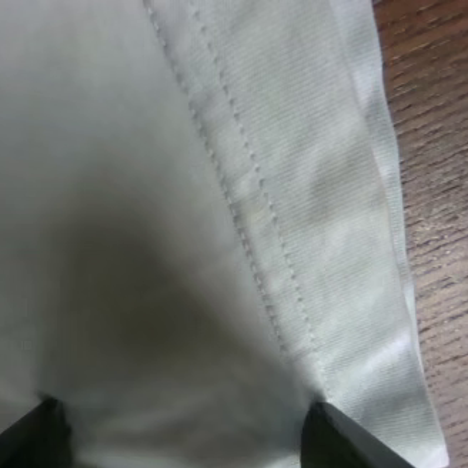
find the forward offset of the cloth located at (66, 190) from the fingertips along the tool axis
About 0.7 centimetres.
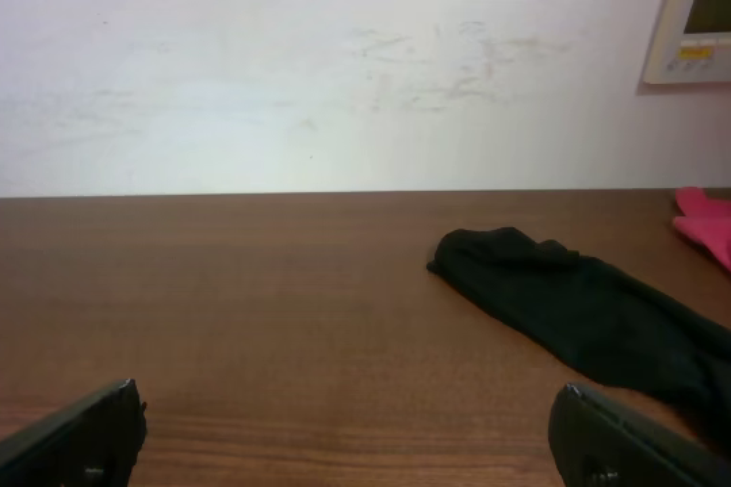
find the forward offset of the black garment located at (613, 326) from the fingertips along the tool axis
About 21.0 centimetres.
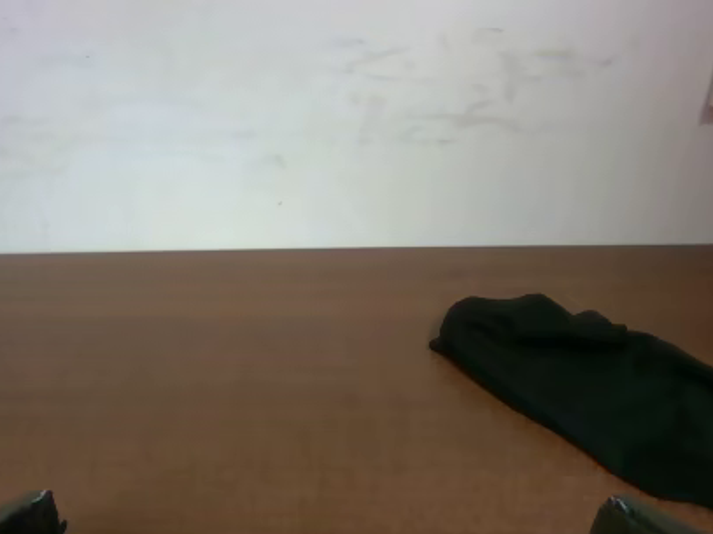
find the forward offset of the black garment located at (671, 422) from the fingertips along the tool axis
About 21.0 centimetres.
